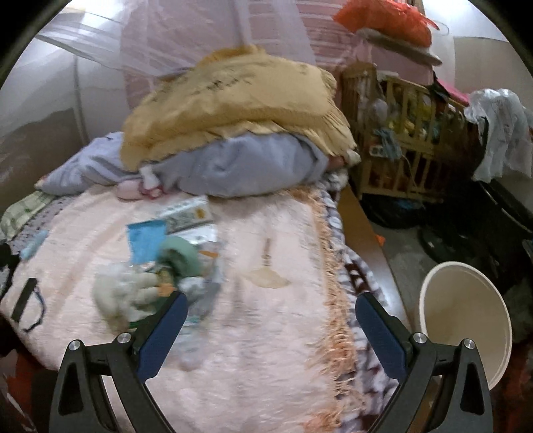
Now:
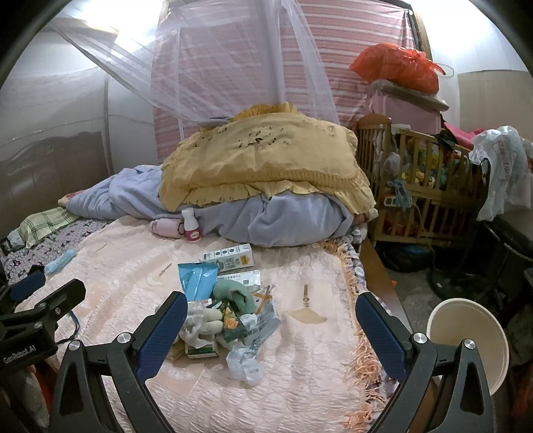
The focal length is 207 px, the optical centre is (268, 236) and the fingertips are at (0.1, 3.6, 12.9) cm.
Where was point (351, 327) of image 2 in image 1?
[321, 294]
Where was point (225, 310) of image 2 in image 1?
[160, 273]
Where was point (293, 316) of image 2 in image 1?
[248, 279]
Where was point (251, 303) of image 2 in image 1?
[194, 263]
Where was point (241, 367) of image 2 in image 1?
[176, 345]
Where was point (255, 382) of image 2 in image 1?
[193, 364]
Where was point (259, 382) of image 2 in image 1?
[199, 365]
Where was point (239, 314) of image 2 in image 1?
[180, 277]
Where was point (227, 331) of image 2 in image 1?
[160, 300]
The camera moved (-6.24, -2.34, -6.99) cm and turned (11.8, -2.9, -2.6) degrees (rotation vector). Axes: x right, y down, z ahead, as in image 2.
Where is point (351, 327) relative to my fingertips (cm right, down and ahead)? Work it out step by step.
Match in image 1: (321, 294)
Lens distortion: too large to triangulate
Depth by eye ≈ 30.2 cm
Right of the camera ≈ 14.0 cm
Down from the camera ≈ 15.2 cm
Offset = (right, down, depth) - fingertips = (14.0, 15.2, 30.2) - (0.1, 3.6, 12.9) = (13.9, 11.6, 17.3) cm
Is that point where the fingertips would close? no
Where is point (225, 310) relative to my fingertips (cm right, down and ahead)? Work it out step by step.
Match in image 1: (160, 273)
Lens distortion: too large to triangulate
Depth by eye ≈ 30.8 cm
Right of the camera ≈ -6.8 cm
Down from the camera ≈ 11.7 cm
Offset = (right, down, depth) - fingertips = (-6.8, 11.7, 30.8) - (0.1, 3.6, 12.9) = (-6.9, 8.1, 17.9) cm
Is that point where the fingertips would close? no
